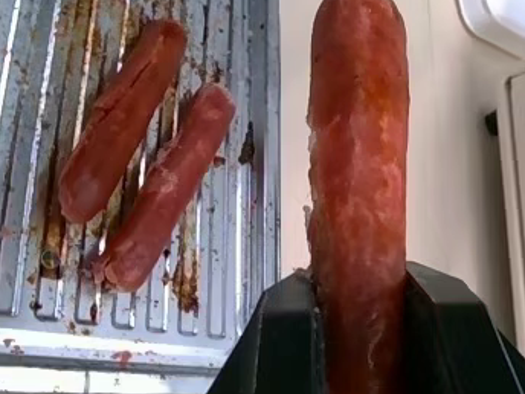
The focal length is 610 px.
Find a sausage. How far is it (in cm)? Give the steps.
Location: (124, 107)
Edges: (93, 105), (144, 133)
Span in the image = sqrt((144 - 93)**2 + (133 - 105)**2) = 58 px
Physical span ~ 1.9 cm
Depth = focal length * physical span / span in the image = 610 * 1.9 / 58 = 20.0 cm
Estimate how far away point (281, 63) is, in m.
0.287
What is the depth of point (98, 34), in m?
0.219
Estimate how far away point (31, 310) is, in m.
0.180
